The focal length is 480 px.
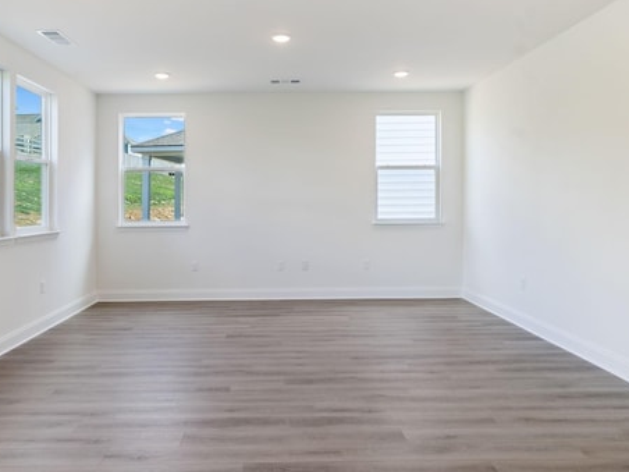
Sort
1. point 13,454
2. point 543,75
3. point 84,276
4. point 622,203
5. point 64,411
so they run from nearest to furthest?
point 13,454 → point 64,411 → point 622,203 → point 543,75 → point 84,276

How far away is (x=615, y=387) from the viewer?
3.25 meters

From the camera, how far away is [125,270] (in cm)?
585

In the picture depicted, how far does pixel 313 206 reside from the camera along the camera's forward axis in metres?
5.95

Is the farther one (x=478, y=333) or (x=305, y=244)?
(x=305, y=244)

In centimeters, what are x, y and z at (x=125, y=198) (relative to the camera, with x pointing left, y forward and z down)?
(238, 588, -48)

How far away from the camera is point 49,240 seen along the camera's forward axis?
15.0 feet

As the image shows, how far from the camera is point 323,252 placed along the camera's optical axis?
6.00 meters

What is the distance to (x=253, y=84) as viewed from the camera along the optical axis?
5355 mm

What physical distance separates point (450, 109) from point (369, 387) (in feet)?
13.2

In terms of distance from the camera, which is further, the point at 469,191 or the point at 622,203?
the point at 469,191

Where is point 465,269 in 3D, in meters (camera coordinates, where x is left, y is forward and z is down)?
(-1.86, 6.04, 0.40)

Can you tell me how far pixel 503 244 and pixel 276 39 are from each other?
3067 millimetres

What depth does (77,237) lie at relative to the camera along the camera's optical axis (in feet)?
17.2

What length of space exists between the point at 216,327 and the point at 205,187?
6.46ft

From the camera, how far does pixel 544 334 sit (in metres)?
4.32

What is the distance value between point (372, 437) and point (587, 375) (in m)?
1.87

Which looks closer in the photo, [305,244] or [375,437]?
[375,437]

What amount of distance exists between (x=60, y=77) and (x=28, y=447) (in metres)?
3.76

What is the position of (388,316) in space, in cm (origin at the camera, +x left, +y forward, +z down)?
(-78, 513, 84)

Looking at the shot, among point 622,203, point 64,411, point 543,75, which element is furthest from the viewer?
point 543,75

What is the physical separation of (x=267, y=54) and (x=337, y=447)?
3.32 metres

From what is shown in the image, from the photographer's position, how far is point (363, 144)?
5933 millimetres
